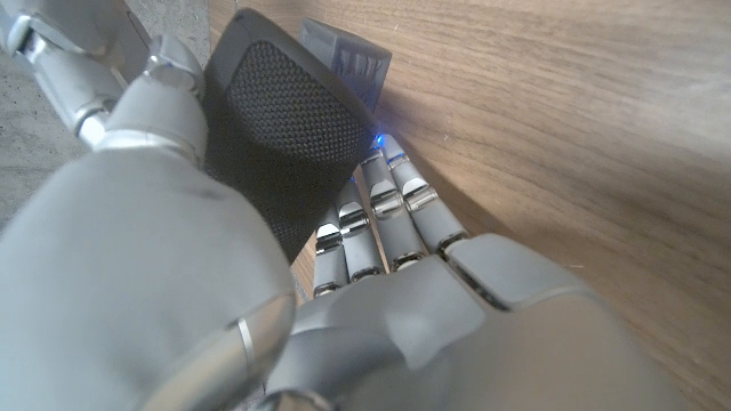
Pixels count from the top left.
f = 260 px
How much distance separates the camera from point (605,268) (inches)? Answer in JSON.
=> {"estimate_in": 5}
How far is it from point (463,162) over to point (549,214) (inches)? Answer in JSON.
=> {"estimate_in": 2}
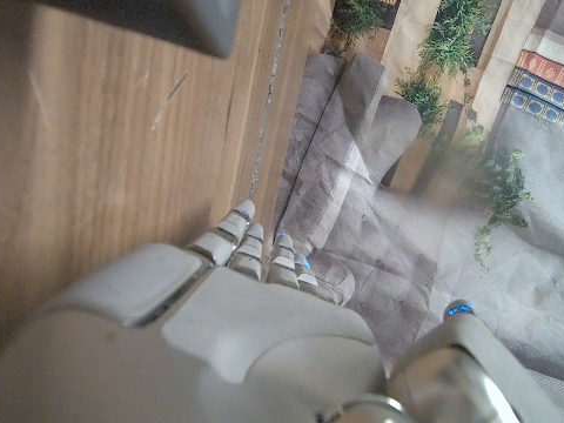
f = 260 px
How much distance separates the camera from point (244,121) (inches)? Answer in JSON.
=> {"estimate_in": 10}
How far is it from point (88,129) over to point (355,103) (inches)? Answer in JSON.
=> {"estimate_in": 21}
